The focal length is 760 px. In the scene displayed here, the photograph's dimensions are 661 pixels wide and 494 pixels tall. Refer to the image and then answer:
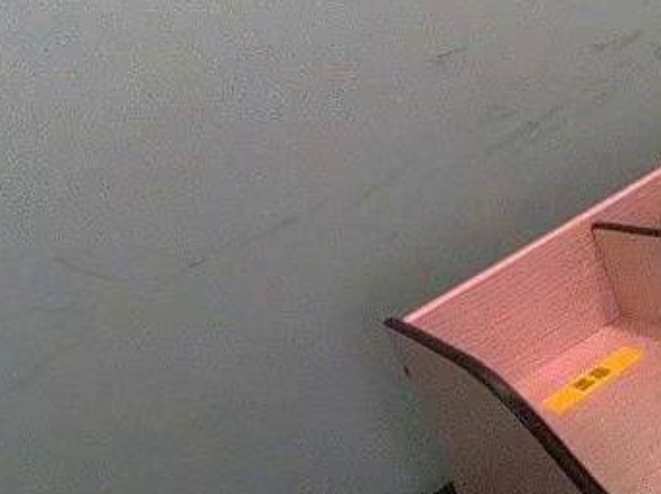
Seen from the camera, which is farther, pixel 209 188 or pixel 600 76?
pixel 600 76

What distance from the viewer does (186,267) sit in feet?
1.28

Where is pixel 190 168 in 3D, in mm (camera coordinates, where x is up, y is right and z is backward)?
(39, -68, -376)

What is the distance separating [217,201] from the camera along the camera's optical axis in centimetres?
38.4

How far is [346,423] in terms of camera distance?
44.1 centimetres

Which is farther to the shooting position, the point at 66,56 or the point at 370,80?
the point at 370,80

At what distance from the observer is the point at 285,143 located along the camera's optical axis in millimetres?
386

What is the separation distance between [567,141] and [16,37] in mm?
293

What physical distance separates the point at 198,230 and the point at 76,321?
0.07m

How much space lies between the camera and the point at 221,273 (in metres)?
0.40

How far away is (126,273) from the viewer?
0.38 m

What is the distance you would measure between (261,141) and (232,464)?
0.588 feet

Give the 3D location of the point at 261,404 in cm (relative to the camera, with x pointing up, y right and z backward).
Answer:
(-8.5, -3.7, -42.3)

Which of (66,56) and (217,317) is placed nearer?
(66,56)

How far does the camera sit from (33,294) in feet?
1.22

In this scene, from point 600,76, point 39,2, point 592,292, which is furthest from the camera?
point 600,76

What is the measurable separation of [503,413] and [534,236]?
19.7 cm

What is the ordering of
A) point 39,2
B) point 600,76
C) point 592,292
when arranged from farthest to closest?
point 600,76 → point 592,292 → point 39,2

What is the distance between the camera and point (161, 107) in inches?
14.31

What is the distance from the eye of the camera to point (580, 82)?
0.42m

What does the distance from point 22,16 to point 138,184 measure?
0.09 metres

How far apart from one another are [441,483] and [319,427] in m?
0.09

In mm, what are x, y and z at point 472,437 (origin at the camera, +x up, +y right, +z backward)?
(-75, 57, -305)
